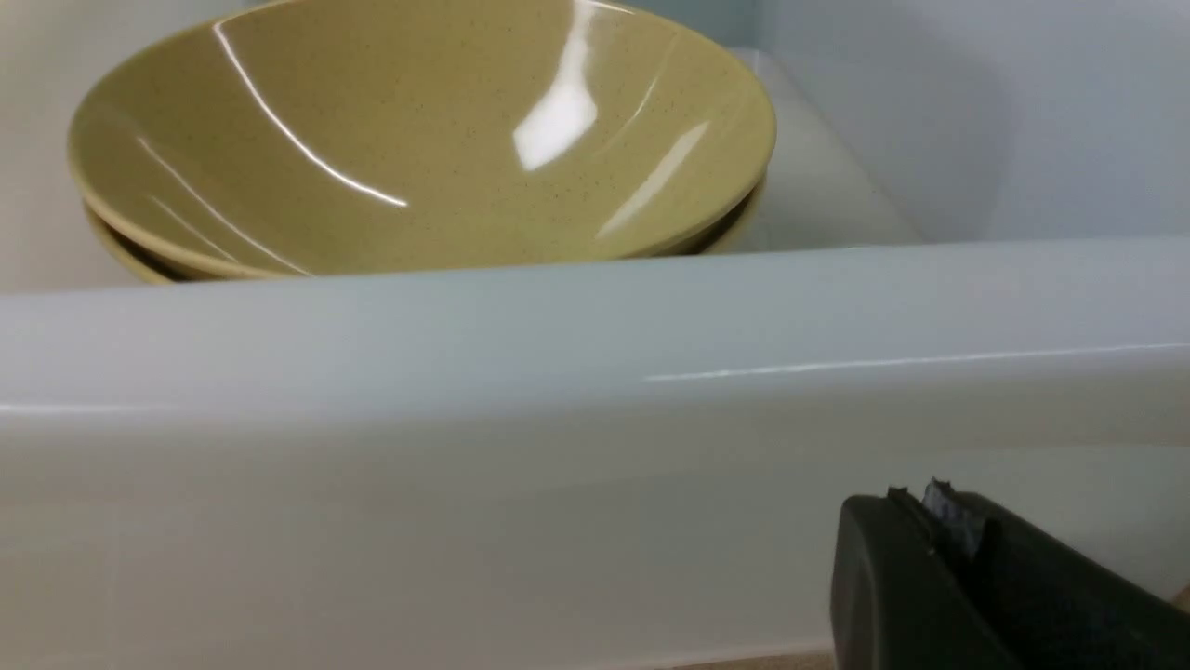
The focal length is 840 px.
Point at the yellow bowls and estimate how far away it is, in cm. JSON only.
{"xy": [419, 140], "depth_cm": 37.4}
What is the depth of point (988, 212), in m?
0.38
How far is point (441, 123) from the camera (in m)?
0.38
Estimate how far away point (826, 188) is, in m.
0.46
